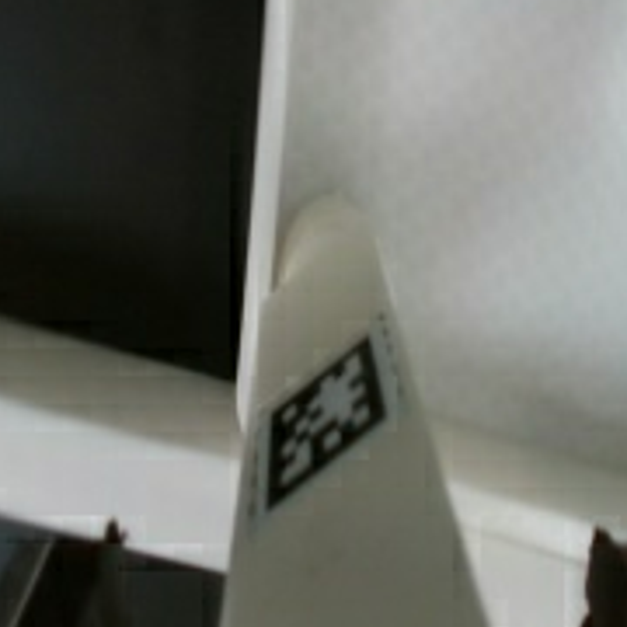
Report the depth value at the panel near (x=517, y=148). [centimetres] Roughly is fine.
About 17 cm.
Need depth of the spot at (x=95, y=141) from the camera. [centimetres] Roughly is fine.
About 16 cm.
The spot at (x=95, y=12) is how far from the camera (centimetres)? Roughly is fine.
About 16 cm.
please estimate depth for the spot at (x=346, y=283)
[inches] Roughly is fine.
About 5 in.
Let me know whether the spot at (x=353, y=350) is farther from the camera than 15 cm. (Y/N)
N.
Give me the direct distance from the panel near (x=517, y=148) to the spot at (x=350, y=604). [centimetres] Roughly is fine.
About 13 cm.
